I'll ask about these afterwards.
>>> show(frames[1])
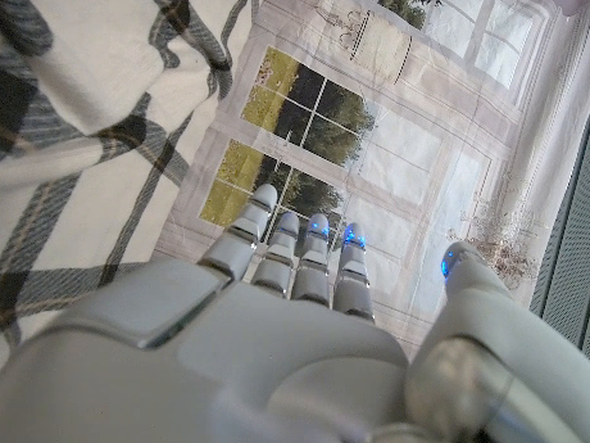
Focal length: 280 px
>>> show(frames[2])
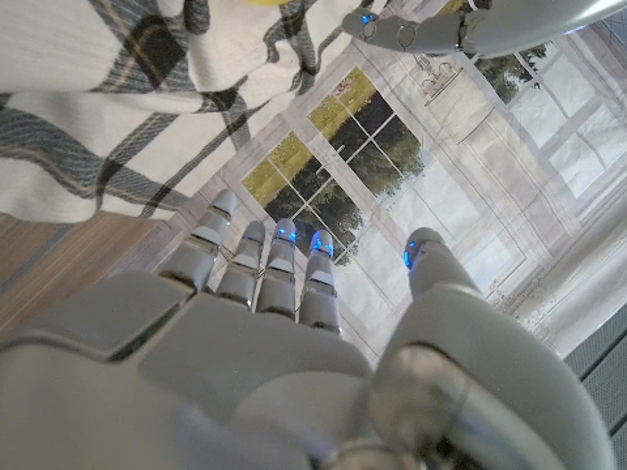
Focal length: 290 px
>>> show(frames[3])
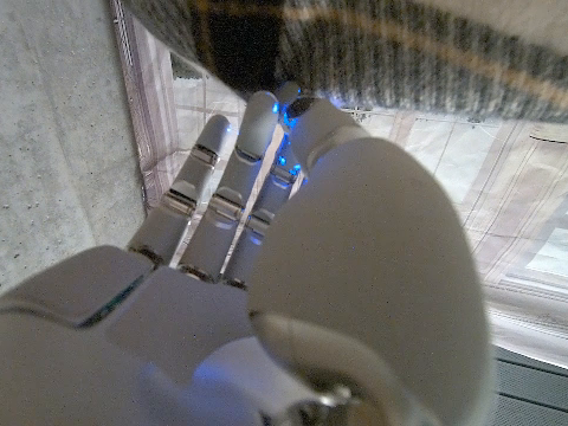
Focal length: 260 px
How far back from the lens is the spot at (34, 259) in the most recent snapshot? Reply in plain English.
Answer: About 20.0in from the camera.
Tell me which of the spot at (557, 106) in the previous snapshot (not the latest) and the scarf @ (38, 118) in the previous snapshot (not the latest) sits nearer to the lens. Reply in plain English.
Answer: The scarf @ (38, 118) in the previous snapshot (not the latest), it seems.
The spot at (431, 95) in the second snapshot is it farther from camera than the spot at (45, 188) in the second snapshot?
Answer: Yep
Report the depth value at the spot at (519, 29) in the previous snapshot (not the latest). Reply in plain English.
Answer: 7.6in, roughly.
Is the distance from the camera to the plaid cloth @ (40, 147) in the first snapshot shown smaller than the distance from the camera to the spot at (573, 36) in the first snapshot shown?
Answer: Yep
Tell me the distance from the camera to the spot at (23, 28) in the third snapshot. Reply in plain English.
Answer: Close to 17.1in.
